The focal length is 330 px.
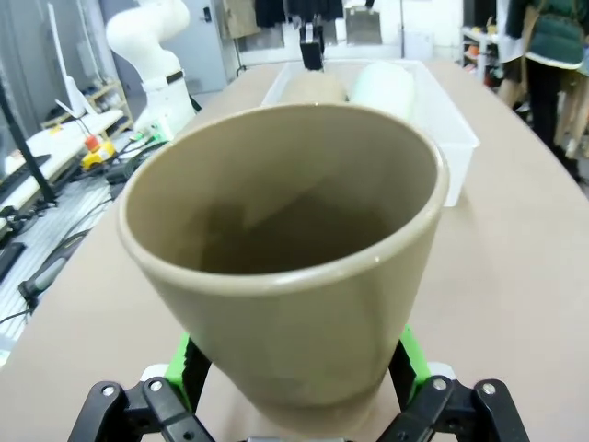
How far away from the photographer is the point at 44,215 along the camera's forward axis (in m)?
0.69

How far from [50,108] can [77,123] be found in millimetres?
1993

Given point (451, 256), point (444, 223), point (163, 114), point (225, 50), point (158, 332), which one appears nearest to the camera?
point (158, 332)

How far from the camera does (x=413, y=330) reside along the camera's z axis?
0.698ft

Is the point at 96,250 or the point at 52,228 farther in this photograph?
the point at 52,228

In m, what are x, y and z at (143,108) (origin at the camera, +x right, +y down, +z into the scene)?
(-1.915, -1.552, 3.659)

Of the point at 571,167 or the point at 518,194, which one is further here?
the point at 571,167

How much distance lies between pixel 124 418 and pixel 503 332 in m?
0.23

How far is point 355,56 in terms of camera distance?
11.309ft

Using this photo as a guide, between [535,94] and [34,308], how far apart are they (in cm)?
211.9

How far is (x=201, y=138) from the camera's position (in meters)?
0.11

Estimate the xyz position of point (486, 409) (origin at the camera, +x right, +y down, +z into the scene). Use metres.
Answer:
(0.053, 0.049, 0.074)

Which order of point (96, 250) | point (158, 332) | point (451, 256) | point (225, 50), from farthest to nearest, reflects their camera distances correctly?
point (225, 50), point (96, 250), point (451, 256), point (158, 332)

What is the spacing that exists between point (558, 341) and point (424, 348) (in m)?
0.11

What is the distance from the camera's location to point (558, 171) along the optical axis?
1.075 feet

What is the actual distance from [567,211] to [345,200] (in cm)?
31.2

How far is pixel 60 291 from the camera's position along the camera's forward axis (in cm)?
27.9

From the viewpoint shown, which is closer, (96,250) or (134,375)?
(134,375)

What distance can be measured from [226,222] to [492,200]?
0.29m

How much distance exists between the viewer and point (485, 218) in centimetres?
28.6

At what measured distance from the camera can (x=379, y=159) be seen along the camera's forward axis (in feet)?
0.35

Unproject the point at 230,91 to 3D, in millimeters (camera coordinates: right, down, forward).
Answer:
(-148, -316, 693)

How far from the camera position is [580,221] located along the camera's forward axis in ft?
0.85
